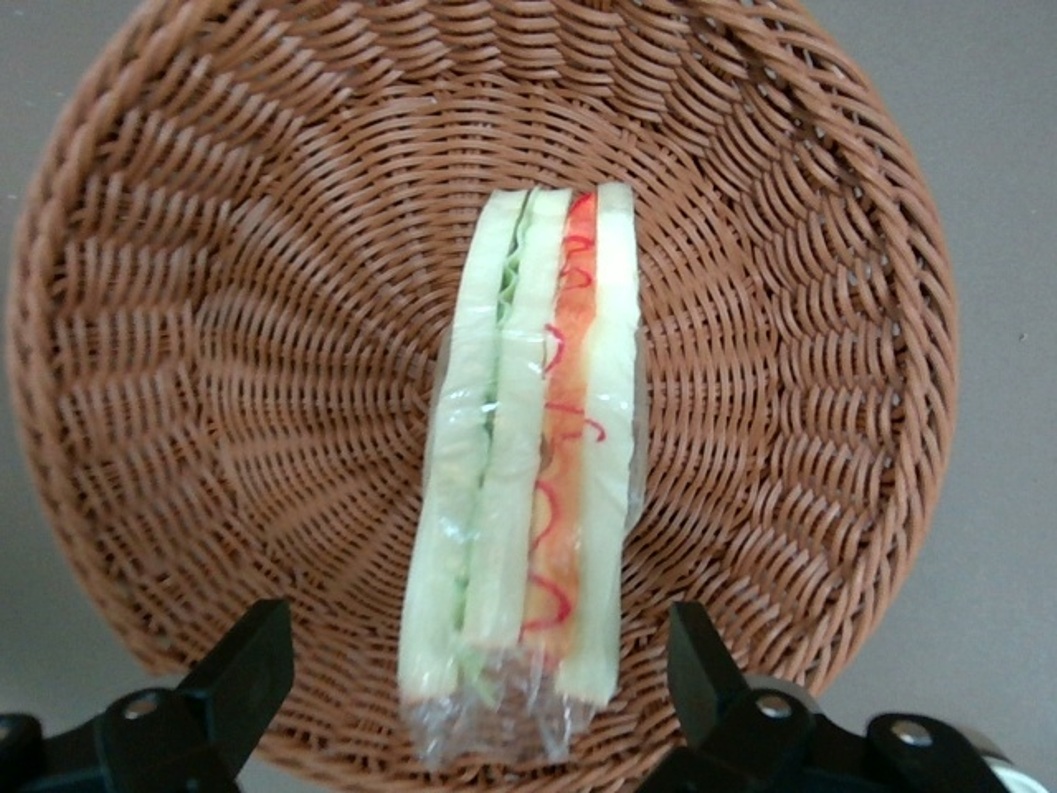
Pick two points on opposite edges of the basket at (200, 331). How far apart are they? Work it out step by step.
Real size ≈ 29.2 cm
Edge pixels: (12, 396), (955, 396)
Apparent size = 955 - 12 = 943 px
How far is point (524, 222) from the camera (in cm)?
19.1
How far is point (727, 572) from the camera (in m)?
0.24
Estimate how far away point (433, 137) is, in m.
0.22
